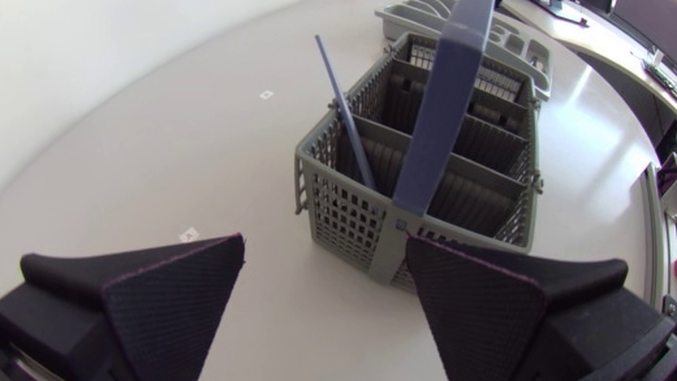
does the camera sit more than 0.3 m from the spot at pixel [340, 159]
no
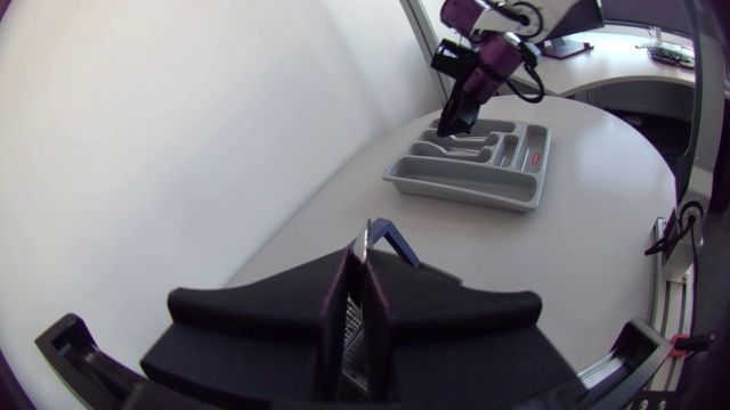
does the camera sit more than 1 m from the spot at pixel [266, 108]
no
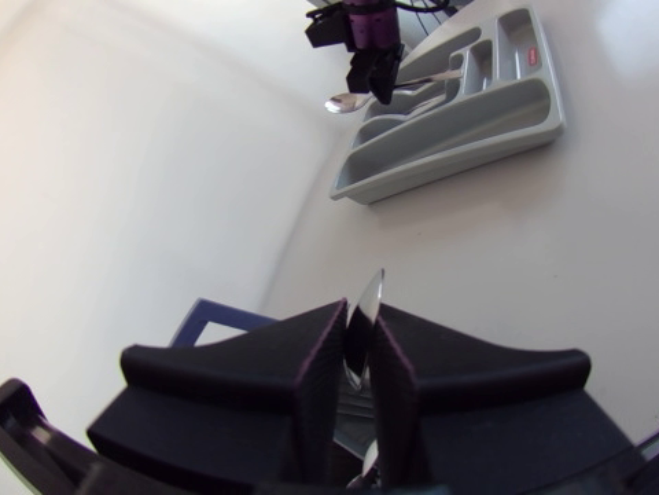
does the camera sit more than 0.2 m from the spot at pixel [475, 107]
yes
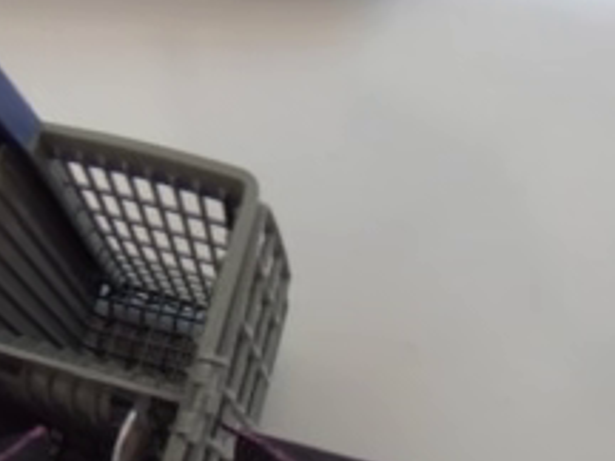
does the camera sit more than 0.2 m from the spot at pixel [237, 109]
yes
